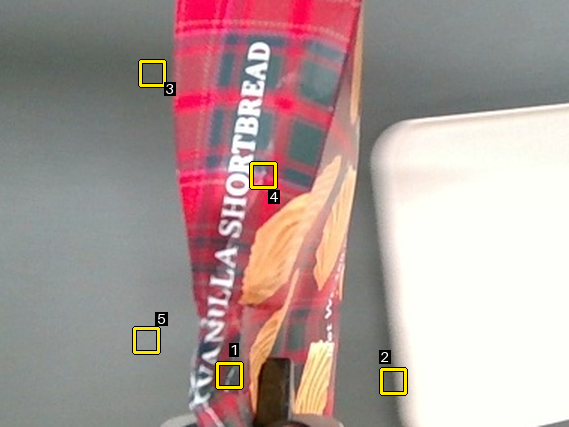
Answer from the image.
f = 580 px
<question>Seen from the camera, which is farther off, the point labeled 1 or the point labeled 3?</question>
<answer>The point labeled 3.</answer>
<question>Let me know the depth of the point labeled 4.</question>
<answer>11.5 cm.</answer>
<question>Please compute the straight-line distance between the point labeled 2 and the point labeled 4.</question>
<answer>39.6 cm.</answer>
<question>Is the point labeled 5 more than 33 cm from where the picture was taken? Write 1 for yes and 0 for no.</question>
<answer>1</answer>
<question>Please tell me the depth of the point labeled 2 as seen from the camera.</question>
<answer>47.2 cm.</answer>
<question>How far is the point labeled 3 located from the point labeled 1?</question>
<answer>36.4 cm.</answer>
